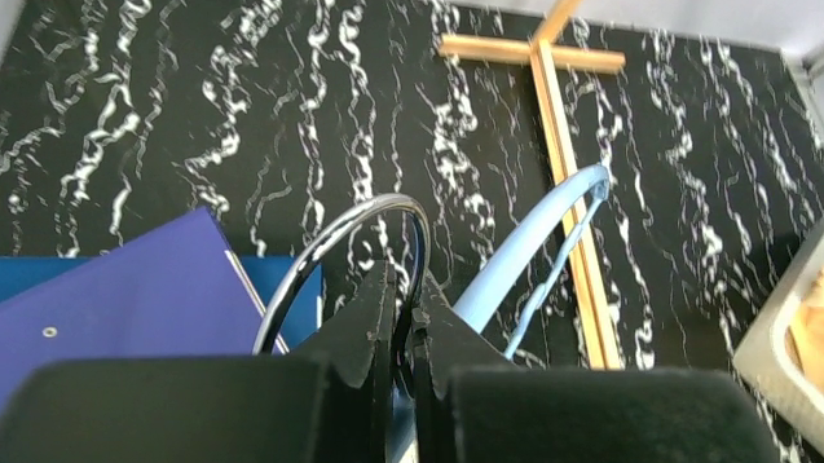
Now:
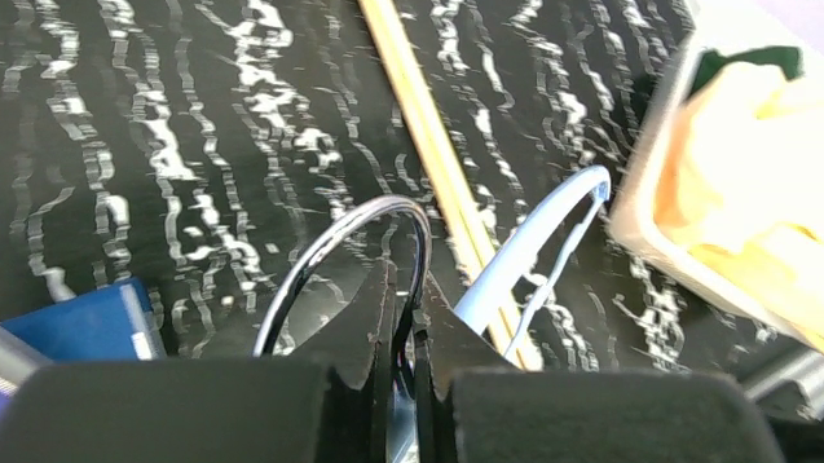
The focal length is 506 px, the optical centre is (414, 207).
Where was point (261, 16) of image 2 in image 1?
[460, 104]
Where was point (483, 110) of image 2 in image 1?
[625, 220]
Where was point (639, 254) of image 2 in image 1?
[763, 392]
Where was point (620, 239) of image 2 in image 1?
[743, 372]
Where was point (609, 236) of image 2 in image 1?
[733, 367]
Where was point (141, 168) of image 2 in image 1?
[345, 188]
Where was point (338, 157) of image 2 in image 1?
[492, 223]
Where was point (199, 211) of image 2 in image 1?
[378, 232]
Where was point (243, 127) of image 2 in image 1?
[427, 180]
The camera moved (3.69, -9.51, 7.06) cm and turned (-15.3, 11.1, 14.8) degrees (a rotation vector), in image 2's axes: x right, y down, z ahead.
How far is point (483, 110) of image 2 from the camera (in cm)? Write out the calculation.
Match in image 1: (625, 220)
Lens distortion: small
With the camera's turn undone = (625, 220) rotated by (15.3, -11.1, -14.8) degrees = (503, 45)
Disparity in y = 45 − 110 = -65 px
Pixels from centre = 45 − 207 = -162 px
Depth = (focal length × move down − pixels from centre × move ahead) / disparity = (506 × (-9.51) − (-162) × 7.06) / (-65) = (-4812.06 − (-1143.72)) / (-65) = -3668.34 / (-65) = 56.4 cm
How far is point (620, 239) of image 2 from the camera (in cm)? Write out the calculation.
Match in image 1: (743, 372)
Lens distortion: small
With the camera's turn undone = (743, 372) rotated by (15.3, -11.1, -14.8) degrees = (622, 158)
Disparity in y = 158 − 239 = -81 px
Pixels from centre = 158 − 207 = -49 px
Depth = (focal length × move down − pixels from centre × move ahead) / disparity = (506 × (-9.51) − (-49) × 7.06) / (-81) = (-4812.06 − (-345.94)) / (-81) = -4466.12 / (-81) = 55.1 cm
